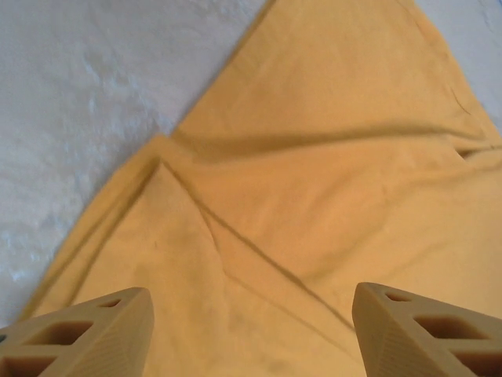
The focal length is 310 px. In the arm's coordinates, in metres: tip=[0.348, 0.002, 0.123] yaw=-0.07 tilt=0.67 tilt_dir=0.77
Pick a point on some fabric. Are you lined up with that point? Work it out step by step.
Fabric: at (335, 164)
Going straight down, the gripper lands at: (168, 244)
Gap right in the picture ≈ 0.132 m
Gap up in the picture ≈ 0.056 m
Picture right, in the arm's axes = (cos(yaw), sin(yaw)) = (cos(-0.07), sin(-0.07)) = (0.998, -0.070)
Picture up, in the arm's axes = (-sin(yaw), cos(yaw)) = (0.070, 0.998)
Move = gap right × picture right + gap up × picture up = 0.132 × (0.998, -0.070) + 0.056 × (0.070, 0.998) = (0.136, 0.047) m
Target = tip + move = (0.348, 0.002) + (0.136, 0.047) = (0.484, 0.049) m
Length of the move = √(0.136² + 0.047²) = 0.144 m
Lined up (within 0.02 m)? 0.144 ≥ 0.02, so no
